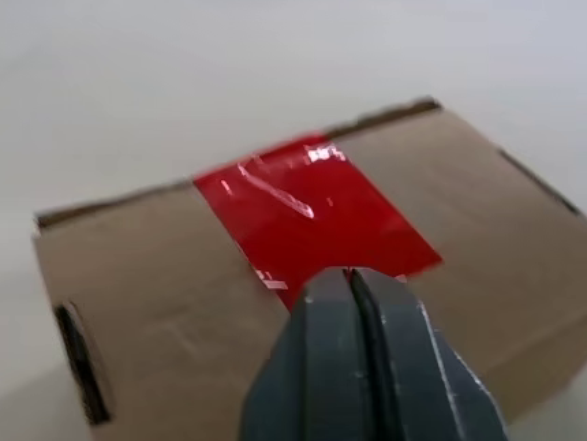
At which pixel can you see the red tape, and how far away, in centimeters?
[314, 209], 13.9 centimeters

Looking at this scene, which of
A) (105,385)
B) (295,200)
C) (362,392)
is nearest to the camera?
(362,392)

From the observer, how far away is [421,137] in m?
0.155

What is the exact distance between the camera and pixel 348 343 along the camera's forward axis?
0.221ft

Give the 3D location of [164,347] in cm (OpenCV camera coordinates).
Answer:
(-2.5, 2.5, 10.5)

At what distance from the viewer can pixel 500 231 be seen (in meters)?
0.128

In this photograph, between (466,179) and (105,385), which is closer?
(105,385)

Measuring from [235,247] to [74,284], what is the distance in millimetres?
36

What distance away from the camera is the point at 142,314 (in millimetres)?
111

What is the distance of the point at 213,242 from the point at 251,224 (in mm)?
11

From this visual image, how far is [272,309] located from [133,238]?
4.0 cm

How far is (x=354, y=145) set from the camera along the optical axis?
15.2 cm

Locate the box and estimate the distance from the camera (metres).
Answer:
(492, 215), 0.132 metres

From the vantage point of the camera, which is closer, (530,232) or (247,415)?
(247,415)

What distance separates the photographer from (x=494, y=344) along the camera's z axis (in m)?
0.104

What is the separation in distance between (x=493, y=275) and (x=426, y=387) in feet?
0.211

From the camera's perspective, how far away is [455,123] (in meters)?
0.160

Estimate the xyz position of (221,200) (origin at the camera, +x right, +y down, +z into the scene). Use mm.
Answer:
(-18, -5, 137)

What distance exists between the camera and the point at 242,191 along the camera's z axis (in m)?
0.139
